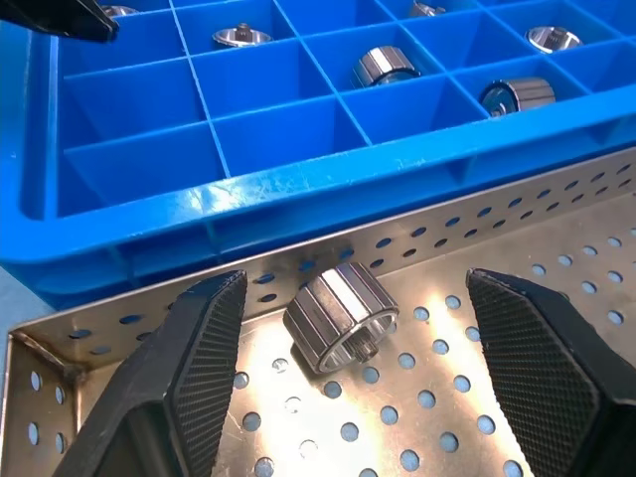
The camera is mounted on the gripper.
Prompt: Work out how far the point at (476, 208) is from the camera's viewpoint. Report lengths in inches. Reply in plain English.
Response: The range from the camera to the point at (476, 208) is 6.2 in.

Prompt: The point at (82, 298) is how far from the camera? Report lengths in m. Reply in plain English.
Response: Along the camera's viewing axis, the point at (82, 298) is 0.125 m out.

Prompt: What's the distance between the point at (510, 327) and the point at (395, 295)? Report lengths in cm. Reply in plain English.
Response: The 3D distance between the point at (510, 327) and the point at (395, 295) comes to 8.8 cm.

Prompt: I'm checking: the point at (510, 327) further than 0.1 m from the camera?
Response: Nope

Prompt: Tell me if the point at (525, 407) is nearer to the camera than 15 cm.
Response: Yep

